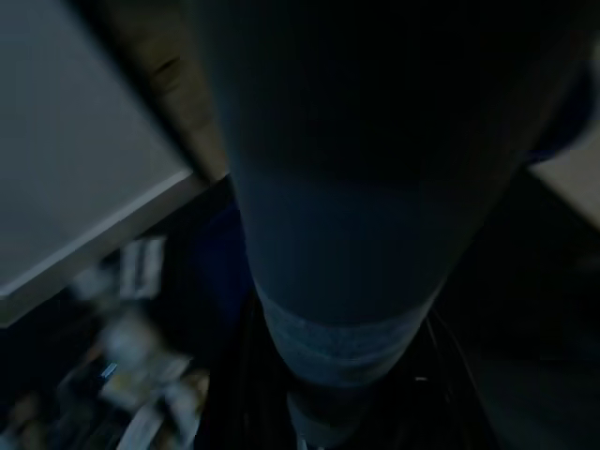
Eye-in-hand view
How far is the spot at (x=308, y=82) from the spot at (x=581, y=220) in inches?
They're about 35.6 inches apart.
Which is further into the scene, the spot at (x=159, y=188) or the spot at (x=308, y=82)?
I think the spot at (x=159, y=188).
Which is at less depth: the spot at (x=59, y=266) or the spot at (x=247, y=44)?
It looks like the spot at (x=247, y=44) is nearer.
